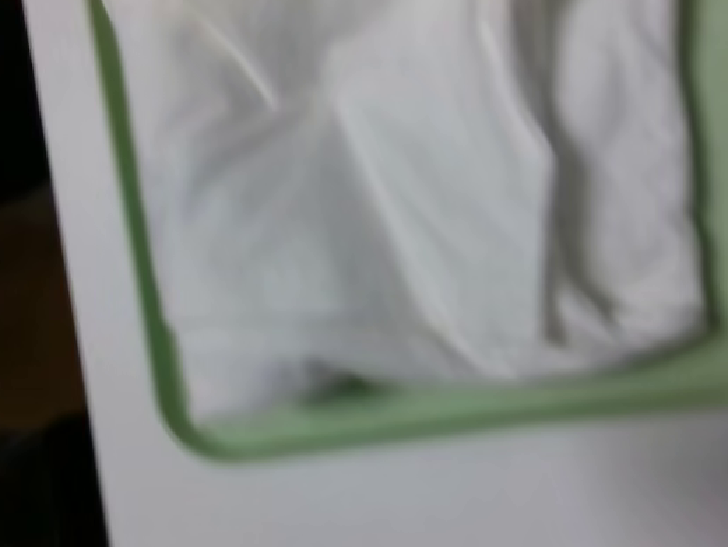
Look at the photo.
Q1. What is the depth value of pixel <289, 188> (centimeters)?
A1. 30.7 centimeters from the camera.

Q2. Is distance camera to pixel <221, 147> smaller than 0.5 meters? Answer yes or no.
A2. Yes.

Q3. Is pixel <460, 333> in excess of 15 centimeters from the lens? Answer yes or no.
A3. Yes.

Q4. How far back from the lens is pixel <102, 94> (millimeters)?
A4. About 352 millimeters.

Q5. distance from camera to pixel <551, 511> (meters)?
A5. Its depth is about 0.294 meters.

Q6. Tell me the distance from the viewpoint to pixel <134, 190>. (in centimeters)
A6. It's about 35.1 centimeters away.

